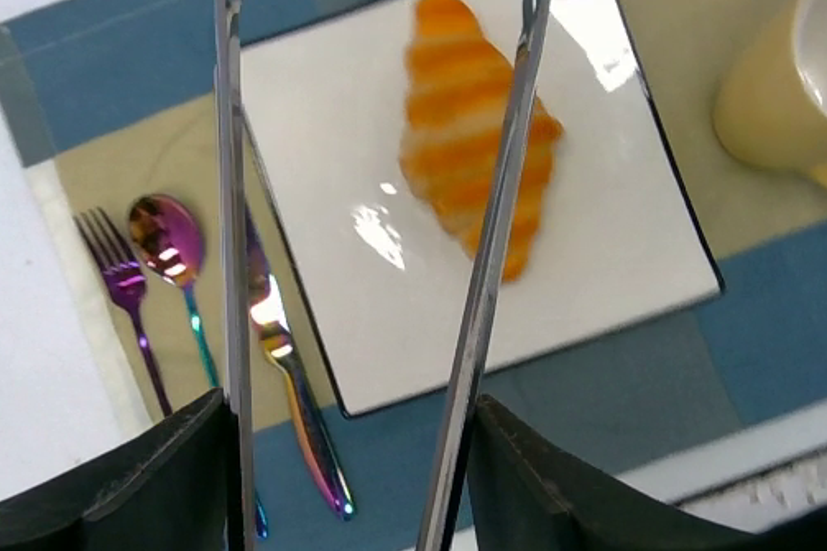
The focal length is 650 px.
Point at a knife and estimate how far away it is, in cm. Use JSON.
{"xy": [263, 295], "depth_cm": 37.1}
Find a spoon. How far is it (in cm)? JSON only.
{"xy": [165, 231], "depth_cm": 35.5}
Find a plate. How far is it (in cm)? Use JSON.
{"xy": [619, 259], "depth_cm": 34.9}
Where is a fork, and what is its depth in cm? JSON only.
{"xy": [110, 250], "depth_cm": 37.3}
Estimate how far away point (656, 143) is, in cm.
34.7
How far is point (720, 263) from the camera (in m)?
0.35
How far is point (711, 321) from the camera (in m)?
0.35
